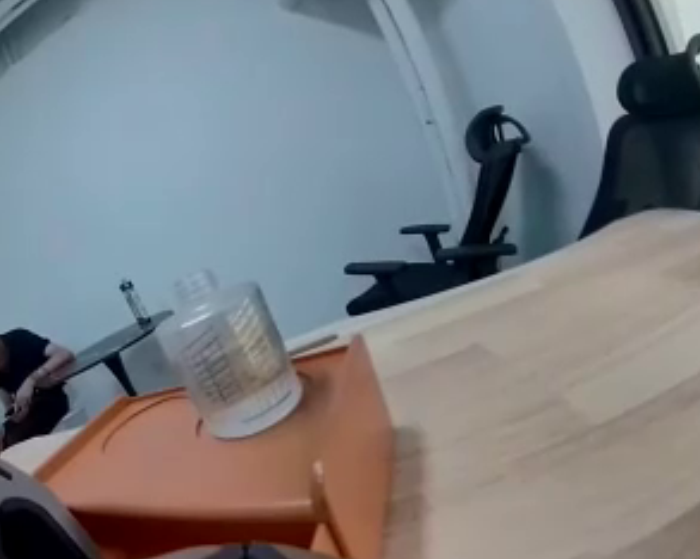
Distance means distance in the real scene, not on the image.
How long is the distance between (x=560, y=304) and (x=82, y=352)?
2.10 metres

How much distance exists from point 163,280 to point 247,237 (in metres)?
0.55

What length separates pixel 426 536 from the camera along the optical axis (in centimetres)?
16.5

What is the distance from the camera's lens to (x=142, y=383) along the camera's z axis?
1.99 metres

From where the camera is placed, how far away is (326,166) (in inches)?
76.48

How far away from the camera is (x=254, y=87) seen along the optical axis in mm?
1828

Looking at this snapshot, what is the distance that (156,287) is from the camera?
1.89m

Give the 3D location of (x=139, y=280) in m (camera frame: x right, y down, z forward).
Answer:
(-1.192, -0.036, 1.865)

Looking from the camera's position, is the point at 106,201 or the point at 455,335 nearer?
the point at 455,335

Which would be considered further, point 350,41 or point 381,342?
point 350,41

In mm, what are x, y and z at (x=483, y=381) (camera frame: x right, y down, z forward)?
(111, 78, 293)

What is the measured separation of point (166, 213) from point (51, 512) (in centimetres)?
197.4

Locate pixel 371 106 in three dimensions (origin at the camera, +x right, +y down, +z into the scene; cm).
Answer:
(13.8, -90.4, 193.1)

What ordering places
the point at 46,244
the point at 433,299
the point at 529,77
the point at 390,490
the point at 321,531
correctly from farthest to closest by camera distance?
the point at 46,244
the point at 529,77
the point at 433,299
the point at 390,490
the point at 321,531

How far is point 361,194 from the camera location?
1989 mm

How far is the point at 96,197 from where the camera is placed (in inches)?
68.87

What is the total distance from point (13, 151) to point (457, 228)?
2.53 meters

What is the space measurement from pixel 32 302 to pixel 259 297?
8.071ft

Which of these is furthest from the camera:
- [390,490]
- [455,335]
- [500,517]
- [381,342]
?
[381,342]

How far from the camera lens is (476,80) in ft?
5.05

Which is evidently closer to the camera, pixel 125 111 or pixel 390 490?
pixel 390 490

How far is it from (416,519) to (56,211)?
2382 millimetres

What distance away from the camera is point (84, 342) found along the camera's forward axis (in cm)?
184.6
